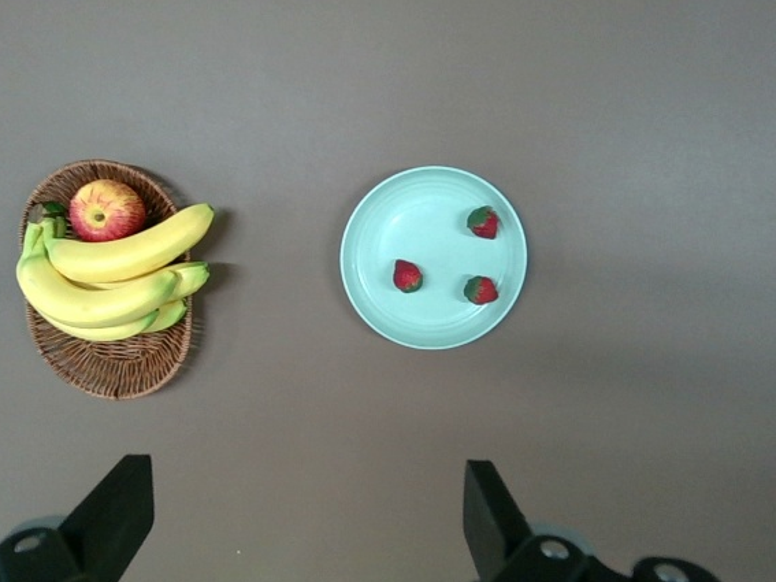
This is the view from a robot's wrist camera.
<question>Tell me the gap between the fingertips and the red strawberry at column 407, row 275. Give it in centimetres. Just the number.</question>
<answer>42.4</answer>
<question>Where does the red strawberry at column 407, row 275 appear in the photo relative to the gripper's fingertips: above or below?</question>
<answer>above</answer>
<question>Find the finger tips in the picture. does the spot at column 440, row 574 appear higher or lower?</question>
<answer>lower</answer>
